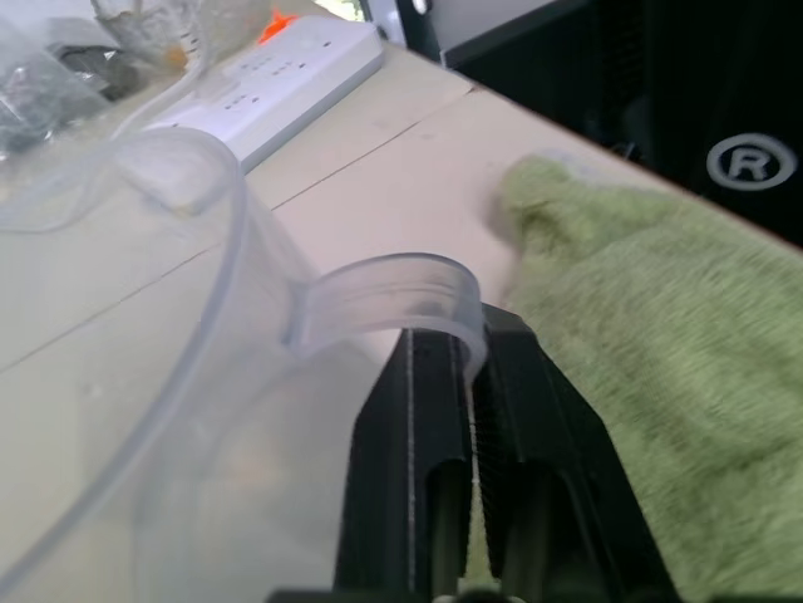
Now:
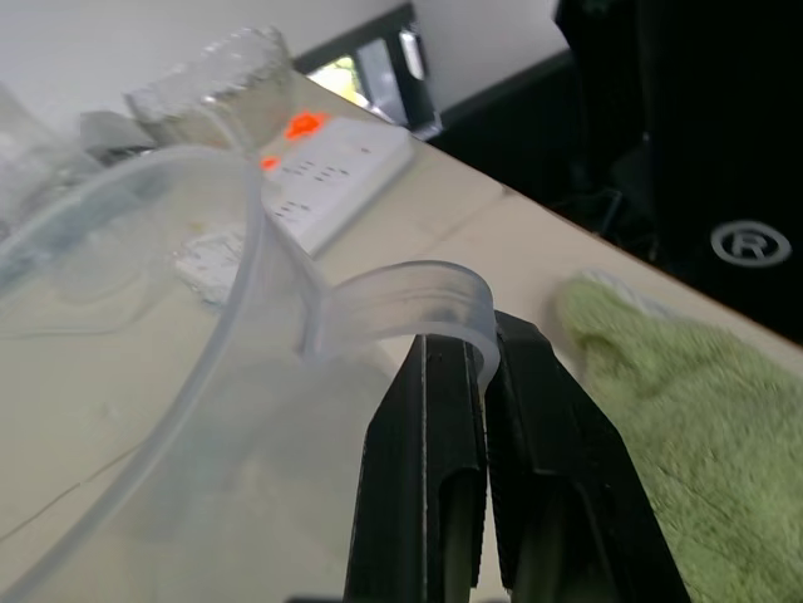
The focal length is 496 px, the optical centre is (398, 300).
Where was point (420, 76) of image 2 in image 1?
[424, 10]
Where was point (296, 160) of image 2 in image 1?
[259, 59]
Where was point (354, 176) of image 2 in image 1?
[311, 69]
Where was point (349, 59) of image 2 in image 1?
out of view
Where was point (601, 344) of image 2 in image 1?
[540, 223]
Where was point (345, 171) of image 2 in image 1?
[302, 64]
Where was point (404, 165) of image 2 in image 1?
[372, 64]
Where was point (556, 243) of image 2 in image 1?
[518, 136]
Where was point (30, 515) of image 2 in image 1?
out of view
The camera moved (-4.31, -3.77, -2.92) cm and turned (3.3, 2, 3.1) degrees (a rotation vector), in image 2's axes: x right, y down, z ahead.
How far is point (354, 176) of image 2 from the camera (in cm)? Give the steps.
Match in image 1: (311, 69)
Lens distortion: small
Without the rotation = (311, 69) rotated by (-3.3, -2, -3.1) degrees = (284, 107)
Parallax in x = 284 - 354 = -70 px
Pixels from centre = 284 - 398 = -114 px
Depth = (focal length · move right - pixels from centre · move ahead) / parallax = (496 · (-4.31) - (-114) · (-2.92)) / (-70) = (-2137.76 - 332.88) / (-70) = -2470.64 / (-70) = 35.3 cm
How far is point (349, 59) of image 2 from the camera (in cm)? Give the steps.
Match in image 1: out of view, so can't triangulate
Depth by eye ≈ 76.3 cm
